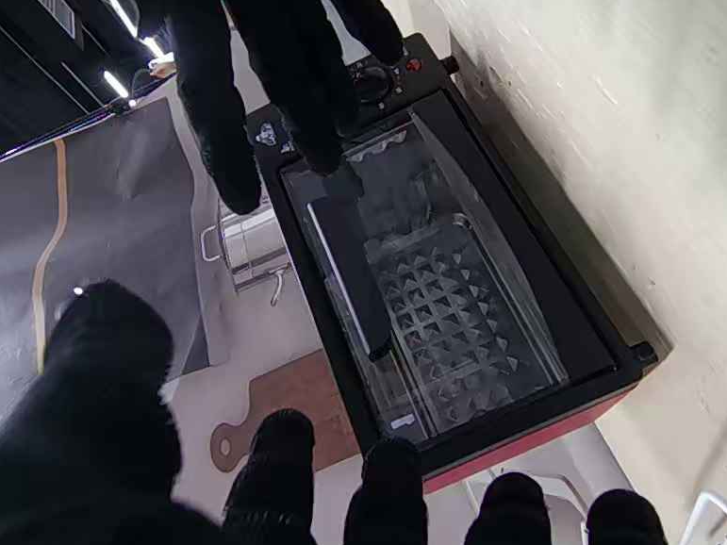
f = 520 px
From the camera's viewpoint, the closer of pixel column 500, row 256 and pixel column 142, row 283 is pixel column 500, row 256.
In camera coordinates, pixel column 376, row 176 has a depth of 0.414 m.
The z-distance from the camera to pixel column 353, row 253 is 0.387 m.
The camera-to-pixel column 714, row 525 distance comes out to 0.345 m.
